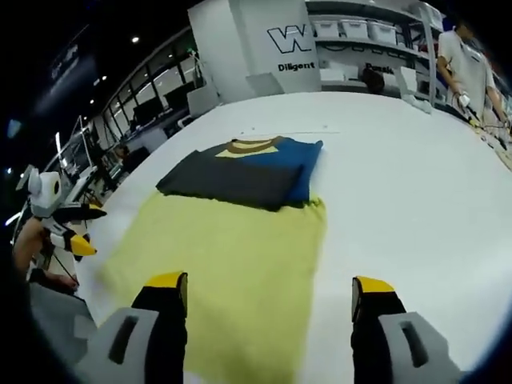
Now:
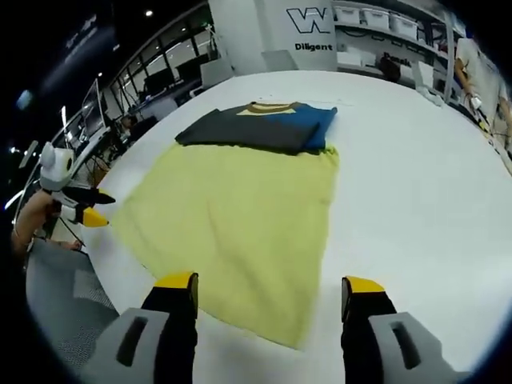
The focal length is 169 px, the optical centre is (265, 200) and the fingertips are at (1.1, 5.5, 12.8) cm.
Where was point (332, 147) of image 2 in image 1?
[317, 198]
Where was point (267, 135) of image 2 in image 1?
[246, 186]
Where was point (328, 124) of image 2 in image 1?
[313, 163]
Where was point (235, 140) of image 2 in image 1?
[213, 192]
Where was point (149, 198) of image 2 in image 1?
[133, 254]
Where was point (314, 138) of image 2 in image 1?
[298, 185]
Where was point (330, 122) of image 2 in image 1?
[315, 161]
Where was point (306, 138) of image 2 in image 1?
[288, 187]
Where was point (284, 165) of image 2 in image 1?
[265, 223]
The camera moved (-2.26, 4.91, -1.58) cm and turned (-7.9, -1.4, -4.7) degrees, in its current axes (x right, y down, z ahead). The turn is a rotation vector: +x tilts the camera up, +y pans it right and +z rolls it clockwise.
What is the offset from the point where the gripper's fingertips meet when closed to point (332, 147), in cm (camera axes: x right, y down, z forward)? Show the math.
In image 1: (317, 198)
Lens distortion: too large to triangulate
Estimated depth ≈ 22.1 cm
Right of the camera ≈ 9.7 cm
Down from the camera ≈ -7.6 cm
Offset = (right, down, depth) - fingertips = (9.7, -7.6, 22.1) - (1.1, 5.5, 12.8) = (8.6, -13.1, 9.3) cm
Is that point where the fingertips would close? no
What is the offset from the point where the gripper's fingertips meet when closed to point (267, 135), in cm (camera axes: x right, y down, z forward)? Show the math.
In image 1: (246, 186)
Lens distortion: too large to triangulate
Estimated depth ≈ 27.5 cm
Right of the camera ≈ 0.4 cm
Down from the camera ≈ -11.1 cm
Offset = (right, down, depth) - fingertips = (0.4, -11.1, 27.5) - (1.1, 5.5, 12.8) = (-0.7, -16.6, 14.7) cm
Is that point where the fingertips would close? no
